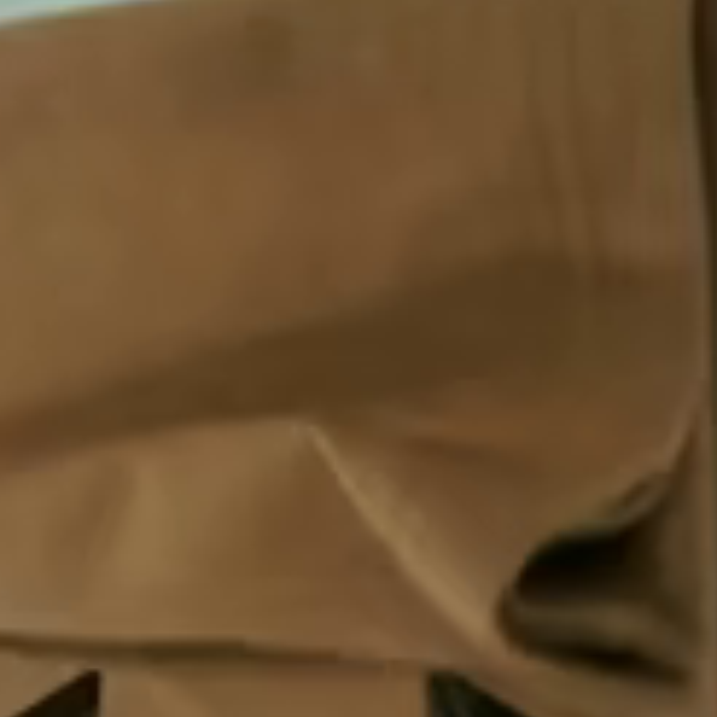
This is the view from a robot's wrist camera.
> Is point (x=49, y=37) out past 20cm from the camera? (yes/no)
yes
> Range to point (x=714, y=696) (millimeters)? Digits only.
215
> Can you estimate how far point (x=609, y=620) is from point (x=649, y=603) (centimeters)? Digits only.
0.8
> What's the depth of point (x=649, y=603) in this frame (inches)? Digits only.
8.5
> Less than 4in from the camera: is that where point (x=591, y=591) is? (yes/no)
no
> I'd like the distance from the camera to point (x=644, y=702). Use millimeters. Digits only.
221
